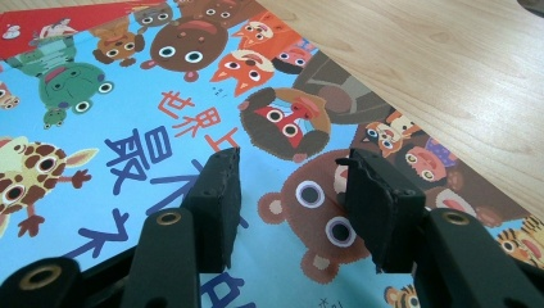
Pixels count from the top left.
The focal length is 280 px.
Depth to pixel (x=270, y=126), please. Answer: Somewhere near 12.9 cm.
The cover @ (x=128, y=128) closer than 30 cm to the lens? Answer: Yes.
Next: pixel (x=527, y=144) or pixel (x=289, y=229), which is closer to the camera? Answer: Pixel (x=289, y=229) is closer to the camera.
Range to pixel (x=539, y=111)? Answer: 16.6 cm or so.
Which one is less deep in the scene, pixel (x=539, y=117) or pixel (x=227, y=136)? Answer: Pixel (x=227, y=136).
Looking at this photo, what's the depth of pixel (x=121, y=154)? Answer: I'd say 12.0 cm.
